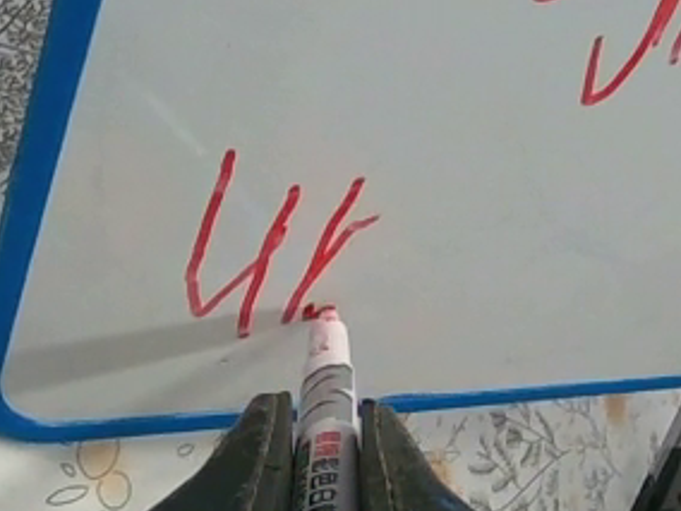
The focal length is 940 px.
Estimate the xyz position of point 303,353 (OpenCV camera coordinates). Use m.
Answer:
(-0.009, 0.024, 0.226)

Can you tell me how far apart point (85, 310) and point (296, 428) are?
0.059 meters

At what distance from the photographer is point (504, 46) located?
0.190m

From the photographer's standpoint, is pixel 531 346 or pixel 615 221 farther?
pixel 531 346

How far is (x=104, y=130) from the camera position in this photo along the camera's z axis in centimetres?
15.8

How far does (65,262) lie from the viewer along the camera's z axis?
0.564 feet

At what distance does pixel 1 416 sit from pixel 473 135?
0.113 meters

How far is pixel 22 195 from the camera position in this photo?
0.158m

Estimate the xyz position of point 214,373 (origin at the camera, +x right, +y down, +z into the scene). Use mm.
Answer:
(-29, 27, 217)

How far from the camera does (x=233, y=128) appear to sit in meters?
0.171

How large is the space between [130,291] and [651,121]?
0.129 meters

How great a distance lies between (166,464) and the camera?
0.744ft

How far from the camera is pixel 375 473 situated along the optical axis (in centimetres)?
10.8

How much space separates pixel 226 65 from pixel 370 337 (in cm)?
9.3

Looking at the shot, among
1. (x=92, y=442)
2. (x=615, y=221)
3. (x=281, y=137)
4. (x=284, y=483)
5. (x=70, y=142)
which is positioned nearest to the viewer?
(x=284, y=483)

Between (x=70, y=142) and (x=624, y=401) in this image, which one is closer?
(x=70, y=142)

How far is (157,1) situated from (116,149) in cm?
2.8

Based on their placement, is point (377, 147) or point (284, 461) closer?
point (284, 461)

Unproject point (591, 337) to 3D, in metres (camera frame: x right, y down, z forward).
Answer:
(0.075, 0.025, 0.283)

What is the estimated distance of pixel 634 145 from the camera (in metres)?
0.231

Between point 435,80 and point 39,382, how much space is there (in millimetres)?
100

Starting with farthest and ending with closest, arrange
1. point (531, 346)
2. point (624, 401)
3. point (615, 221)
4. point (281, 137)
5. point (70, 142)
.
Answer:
point (624, 401), point (531, 346), point (615, 221), point (281, 137), point (70, 142)

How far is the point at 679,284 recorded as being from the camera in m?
0.285
